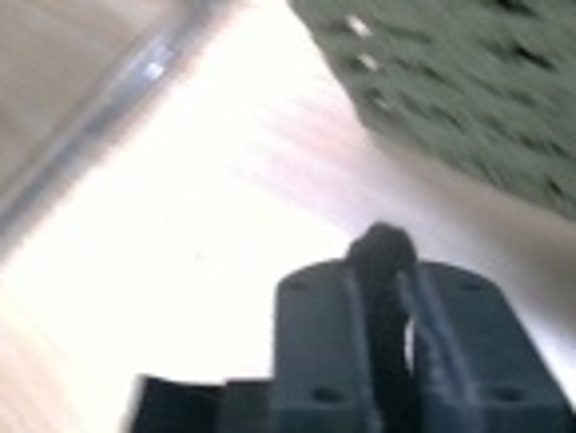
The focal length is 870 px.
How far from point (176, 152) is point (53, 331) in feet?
0.203

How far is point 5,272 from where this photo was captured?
26.0 cm

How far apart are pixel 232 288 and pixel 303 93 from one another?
6.3 centimetres

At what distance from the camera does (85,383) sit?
21.5 cm

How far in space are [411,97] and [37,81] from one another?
17.9cm

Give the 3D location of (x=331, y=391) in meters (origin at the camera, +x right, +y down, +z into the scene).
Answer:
(0.004, 0.016, 0.078)

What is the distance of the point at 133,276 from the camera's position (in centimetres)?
23.0

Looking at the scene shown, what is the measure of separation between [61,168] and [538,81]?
0.175m

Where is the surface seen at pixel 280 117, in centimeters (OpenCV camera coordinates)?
(-0.2, -2.7, 23.9)

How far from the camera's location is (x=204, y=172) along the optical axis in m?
0.241

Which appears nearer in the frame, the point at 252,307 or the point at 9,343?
the point at 252,307

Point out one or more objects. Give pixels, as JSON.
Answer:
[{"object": "cloth", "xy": [383, 272]}]

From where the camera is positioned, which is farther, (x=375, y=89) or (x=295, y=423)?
(x=375, y=89)

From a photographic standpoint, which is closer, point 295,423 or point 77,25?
point 295,423

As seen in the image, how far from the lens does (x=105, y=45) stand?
1.014ft

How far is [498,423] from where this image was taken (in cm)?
7.5

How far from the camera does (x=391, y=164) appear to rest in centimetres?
20.8

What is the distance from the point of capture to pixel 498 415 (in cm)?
7.5
